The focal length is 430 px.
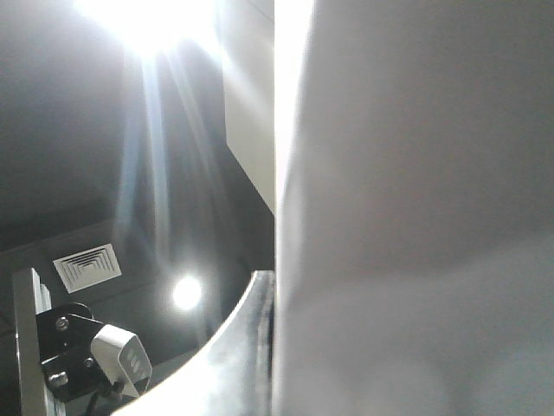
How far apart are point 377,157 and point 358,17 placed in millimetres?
26

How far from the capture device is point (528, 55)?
0.074 metres

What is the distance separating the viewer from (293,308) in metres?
0.080

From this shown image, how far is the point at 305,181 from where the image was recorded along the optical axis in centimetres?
8.4

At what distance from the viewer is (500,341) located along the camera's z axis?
0.071 m

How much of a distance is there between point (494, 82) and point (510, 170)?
1.5cm

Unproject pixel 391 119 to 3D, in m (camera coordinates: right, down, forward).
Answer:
(0.020, -0.013, 0.077)

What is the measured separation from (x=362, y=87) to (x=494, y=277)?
0.131 feet

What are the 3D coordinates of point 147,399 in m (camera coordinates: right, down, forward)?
(-0.020, 0.031, 0.065)

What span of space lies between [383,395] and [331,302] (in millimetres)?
17

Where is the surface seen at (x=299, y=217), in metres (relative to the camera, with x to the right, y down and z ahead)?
(0.004, 0.005, 0.084)

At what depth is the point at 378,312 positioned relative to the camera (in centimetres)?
7.6

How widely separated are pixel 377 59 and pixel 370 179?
2.2 cm

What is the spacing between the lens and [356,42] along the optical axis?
0.079m

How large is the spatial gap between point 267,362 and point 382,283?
0.95 inches

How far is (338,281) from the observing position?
0.257 feet

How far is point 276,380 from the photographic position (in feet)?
0.231

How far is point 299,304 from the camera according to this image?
8.0 cm
